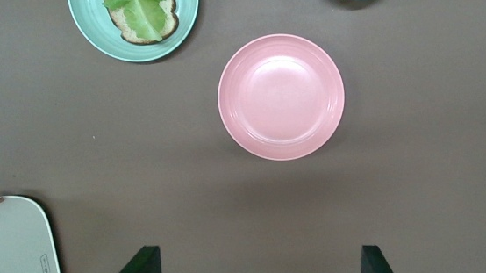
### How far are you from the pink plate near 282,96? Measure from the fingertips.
~402 millimeters

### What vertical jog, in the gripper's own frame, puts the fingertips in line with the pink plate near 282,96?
75 millimeters up

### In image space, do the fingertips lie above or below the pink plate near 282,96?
below

